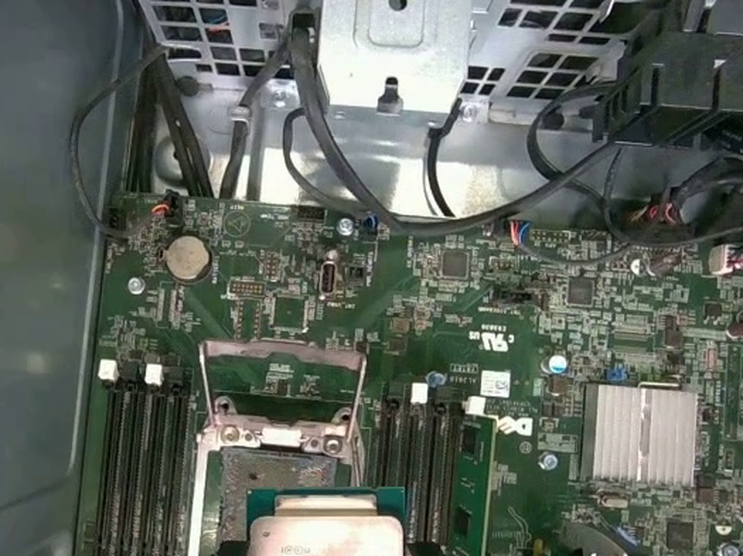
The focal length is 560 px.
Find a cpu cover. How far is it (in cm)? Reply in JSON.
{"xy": [278, 379], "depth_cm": 25.8}
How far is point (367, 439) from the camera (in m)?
0.255
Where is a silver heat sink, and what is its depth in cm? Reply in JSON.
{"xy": [638, 432], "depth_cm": 24.1}
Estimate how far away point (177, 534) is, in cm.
25.5
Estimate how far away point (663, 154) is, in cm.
26.2
